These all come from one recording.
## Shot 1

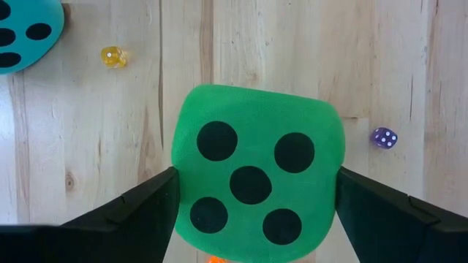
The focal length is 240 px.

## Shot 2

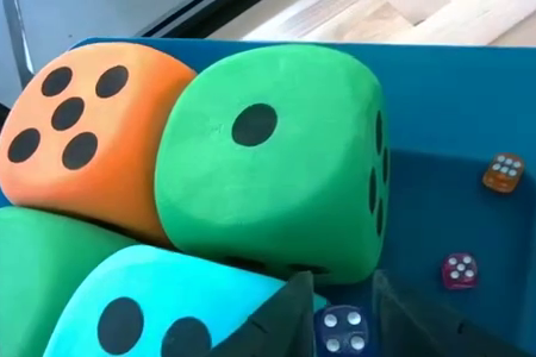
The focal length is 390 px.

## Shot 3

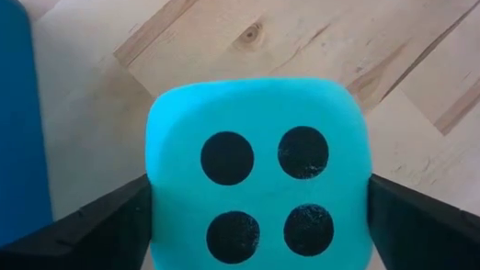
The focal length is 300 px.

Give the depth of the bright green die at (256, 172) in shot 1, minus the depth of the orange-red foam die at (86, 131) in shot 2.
-5.5 centimetres.

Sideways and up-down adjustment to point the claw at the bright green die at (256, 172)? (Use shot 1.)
Left: 0.2 centimetres / up: 0.6 centimetres.

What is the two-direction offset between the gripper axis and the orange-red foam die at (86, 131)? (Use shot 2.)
Left: 10.0 centimetres / up: 3.5 centimetres.

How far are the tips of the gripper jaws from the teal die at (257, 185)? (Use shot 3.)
About 1.3 centimetres.

